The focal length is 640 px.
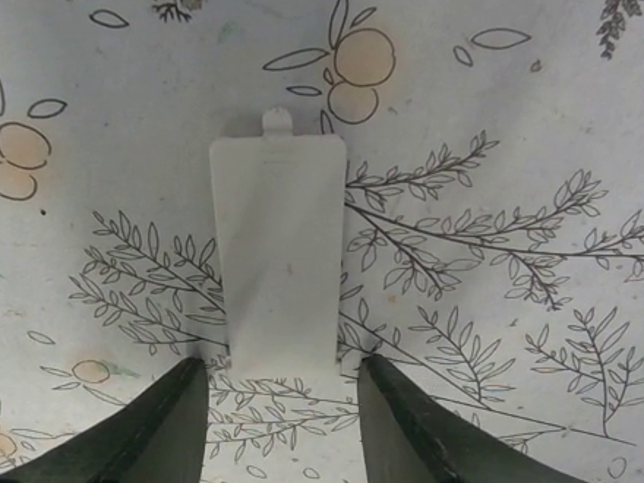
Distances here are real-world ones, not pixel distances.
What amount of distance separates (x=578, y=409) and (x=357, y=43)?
11.6cm

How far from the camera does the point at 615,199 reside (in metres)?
0.128

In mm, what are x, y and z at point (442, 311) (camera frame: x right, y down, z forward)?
(27, 16, 141)

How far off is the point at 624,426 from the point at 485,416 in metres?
0.040

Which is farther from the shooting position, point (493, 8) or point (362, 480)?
point (362, 480)

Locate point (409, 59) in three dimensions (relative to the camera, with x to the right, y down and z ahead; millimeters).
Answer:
(14, -30, 107)

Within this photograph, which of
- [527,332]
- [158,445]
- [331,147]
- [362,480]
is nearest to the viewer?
[158,445]

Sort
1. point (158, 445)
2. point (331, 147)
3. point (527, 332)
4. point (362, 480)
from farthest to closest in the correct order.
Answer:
point (362, 480), point (527, 332), point (331, 147), point (158, 445)

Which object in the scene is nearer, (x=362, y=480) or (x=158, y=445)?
(x=158, y=445)

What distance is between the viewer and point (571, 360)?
155mm

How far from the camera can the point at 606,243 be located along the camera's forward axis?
134 millimetres

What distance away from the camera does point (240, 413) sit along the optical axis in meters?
0.158

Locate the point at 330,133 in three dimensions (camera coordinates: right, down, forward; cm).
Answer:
(0.1, -1.9, 11.4)

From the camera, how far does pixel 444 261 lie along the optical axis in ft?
0.436

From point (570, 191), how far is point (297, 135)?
5.4cm

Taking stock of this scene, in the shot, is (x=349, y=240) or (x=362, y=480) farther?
(x=362, y=480)

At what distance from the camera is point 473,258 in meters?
0.133

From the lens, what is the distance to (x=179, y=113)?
0.109m

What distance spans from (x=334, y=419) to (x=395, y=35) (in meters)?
0.097

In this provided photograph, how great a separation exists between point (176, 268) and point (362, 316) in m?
0.042

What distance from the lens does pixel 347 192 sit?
12.1 cm

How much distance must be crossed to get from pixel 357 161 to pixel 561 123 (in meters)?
0.037

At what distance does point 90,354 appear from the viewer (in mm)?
141
